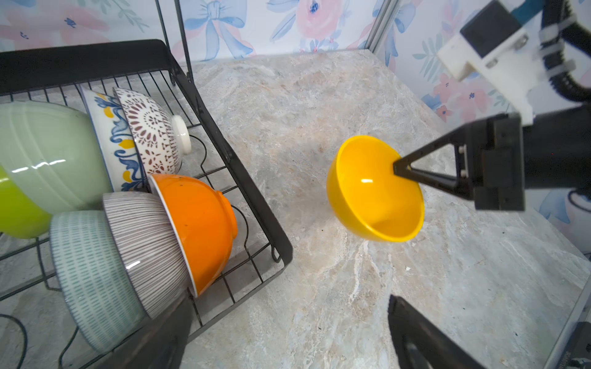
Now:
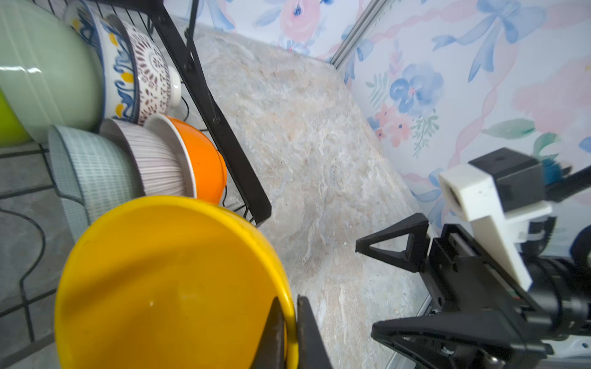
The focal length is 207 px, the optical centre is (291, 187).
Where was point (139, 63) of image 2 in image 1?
[134, 126]
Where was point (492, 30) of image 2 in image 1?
out of view
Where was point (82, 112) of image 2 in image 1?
[96, 187]
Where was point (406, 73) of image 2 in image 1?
hidden
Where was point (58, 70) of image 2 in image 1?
[64, 158]
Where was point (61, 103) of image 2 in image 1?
[74, 186]
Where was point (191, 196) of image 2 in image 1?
[184, 262]
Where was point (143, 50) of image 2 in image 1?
[137, 112]
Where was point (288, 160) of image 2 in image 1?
[321, 176]
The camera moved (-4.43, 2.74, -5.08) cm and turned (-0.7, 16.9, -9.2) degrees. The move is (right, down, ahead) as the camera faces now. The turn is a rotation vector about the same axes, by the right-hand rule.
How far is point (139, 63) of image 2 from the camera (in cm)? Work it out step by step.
Match in image 1: (134, 126)
Lens distortion: small, but non-square pixels can throw off triangulation
Depth ≈ 19.6 cm
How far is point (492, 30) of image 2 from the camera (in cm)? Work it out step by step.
Match in image 1: out of view, so can't triangulate
Depth ≈ 47.2 cm
